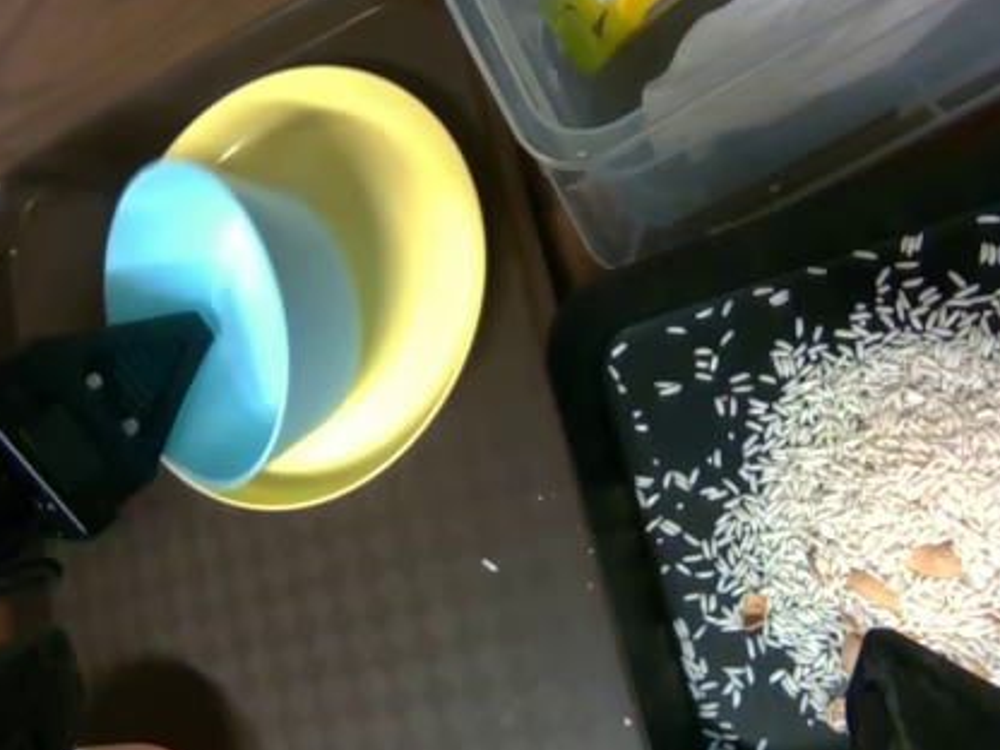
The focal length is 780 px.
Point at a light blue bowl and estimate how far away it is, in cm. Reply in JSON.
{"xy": [224, 248], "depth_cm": 30.9}
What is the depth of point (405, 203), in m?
0.32
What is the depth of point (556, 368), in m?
0.28
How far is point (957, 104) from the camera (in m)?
0.25
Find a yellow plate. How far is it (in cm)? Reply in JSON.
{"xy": [320, 133], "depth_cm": 33.4}
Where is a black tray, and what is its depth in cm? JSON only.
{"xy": [859, 217], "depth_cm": 25.3}
